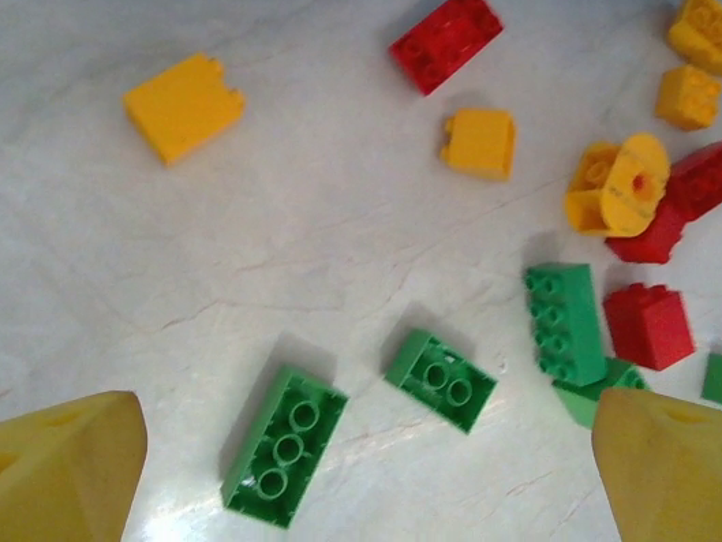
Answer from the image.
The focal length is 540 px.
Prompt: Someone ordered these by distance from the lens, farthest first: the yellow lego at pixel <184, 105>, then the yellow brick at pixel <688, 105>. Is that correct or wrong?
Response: Wrong

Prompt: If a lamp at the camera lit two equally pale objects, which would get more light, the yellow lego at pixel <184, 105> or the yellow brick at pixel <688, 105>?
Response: The yellow lego

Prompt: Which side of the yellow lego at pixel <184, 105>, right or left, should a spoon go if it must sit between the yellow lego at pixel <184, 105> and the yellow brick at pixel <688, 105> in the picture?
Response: Right

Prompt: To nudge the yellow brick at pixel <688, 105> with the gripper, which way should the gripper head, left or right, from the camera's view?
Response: Right

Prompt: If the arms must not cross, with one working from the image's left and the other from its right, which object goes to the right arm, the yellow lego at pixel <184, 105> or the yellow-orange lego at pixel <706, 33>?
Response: The yellow-orange lego

